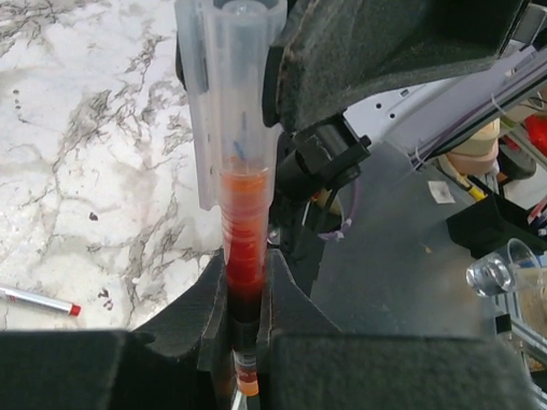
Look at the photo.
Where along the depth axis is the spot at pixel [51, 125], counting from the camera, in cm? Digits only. 43.7
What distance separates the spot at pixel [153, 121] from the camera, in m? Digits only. 0.517
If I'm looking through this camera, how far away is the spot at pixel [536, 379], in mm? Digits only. 729
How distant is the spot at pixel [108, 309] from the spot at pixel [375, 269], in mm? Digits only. 385
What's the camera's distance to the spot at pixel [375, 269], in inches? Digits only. 24.6
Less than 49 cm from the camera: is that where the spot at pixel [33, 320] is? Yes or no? yes
